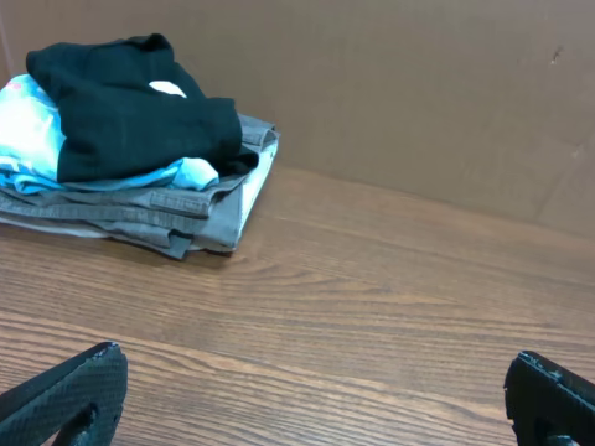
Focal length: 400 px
Q1. What's the depth to the grey folds at <170, 212> (m)? Return JSON.
A1. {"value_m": 0.342}

Q2. Is pixel <52, 275> farther from the camera than pixel <134, 29>? Return JSON.
A2. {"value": false}

Q3. Can you measure the grey folds at <170, 212> to pixel <52, 275> (m)? Return JSON.
A3. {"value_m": 0.105}

Q4. distance camera pixel <464, 24>
Give it in m. Return JSON.
A4. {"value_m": 0.490}

Q5. How far is pixel <41, 388> from me, looking through this camera (m)? Return JSON.
A5. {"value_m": 0.071}

Q6. Is it pixel <360, 51> or pixel <226, 223> that's farther from the camera? Return JSON.
A6. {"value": "pixel <360, 51>"}

Q7. How far does pixel <205, 424> lie from the point of view of this shot (m)? Return JSON.
A7. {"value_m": 0.252}

